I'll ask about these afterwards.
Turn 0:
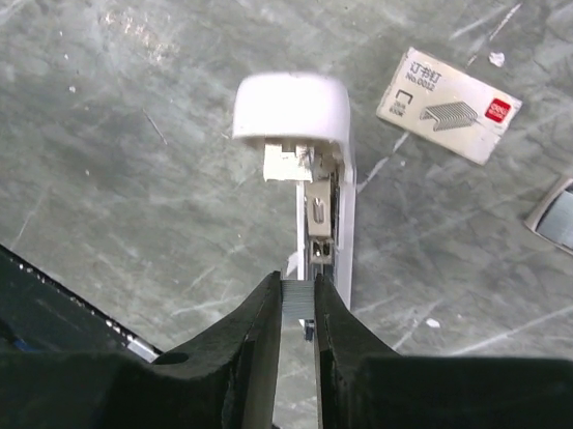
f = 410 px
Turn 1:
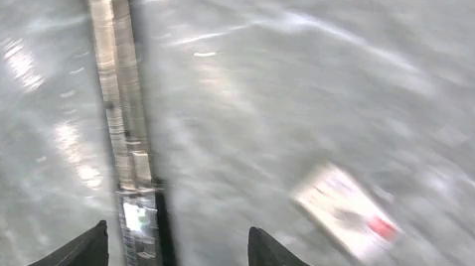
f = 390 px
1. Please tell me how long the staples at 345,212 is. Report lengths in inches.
2.4 in
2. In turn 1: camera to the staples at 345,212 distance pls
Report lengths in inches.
9.1 in
